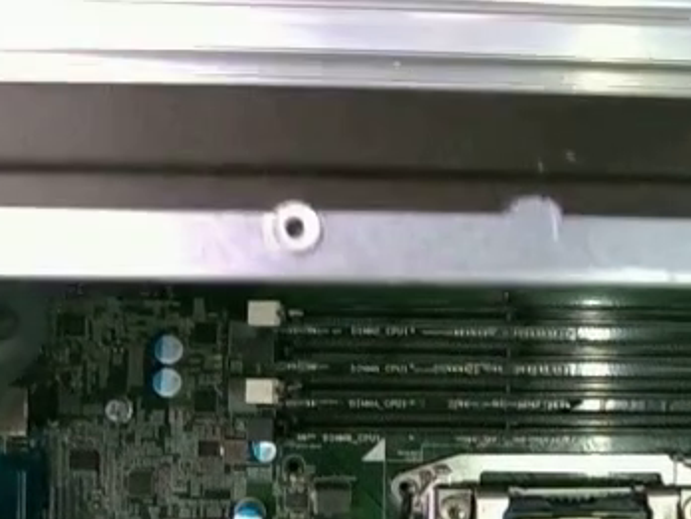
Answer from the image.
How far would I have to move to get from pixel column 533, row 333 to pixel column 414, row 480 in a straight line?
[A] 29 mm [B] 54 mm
B
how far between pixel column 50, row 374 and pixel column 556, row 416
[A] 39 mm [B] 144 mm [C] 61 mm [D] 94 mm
B
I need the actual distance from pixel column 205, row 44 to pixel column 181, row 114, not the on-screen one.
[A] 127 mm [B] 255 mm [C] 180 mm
C
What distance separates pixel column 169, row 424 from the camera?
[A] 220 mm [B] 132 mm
A
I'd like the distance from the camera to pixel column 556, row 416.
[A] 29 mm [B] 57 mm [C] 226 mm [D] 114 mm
C
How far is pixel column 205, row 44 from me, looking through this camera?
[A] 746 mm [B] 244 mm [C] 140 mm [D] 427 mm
B
